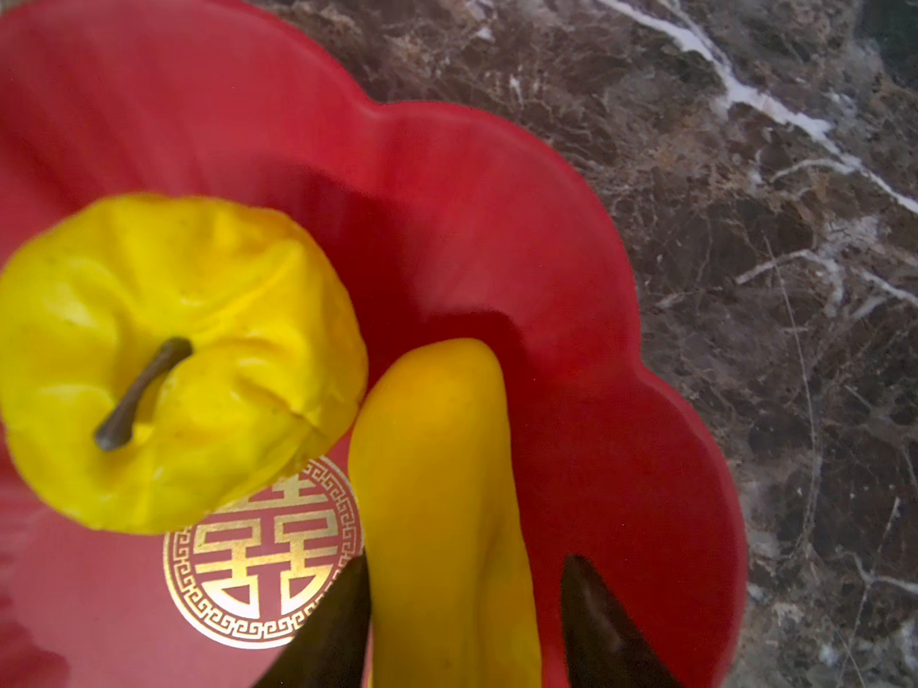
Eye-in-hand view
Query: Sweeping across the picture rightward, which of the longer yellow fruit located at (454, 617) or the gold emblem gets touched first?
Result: The gold emblem
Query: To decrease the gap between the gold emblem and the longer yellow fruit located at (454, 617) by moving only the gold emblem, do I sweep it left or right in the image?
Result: Right
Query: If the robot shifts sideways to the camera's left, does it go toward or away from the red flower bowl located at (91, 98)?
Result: Toward
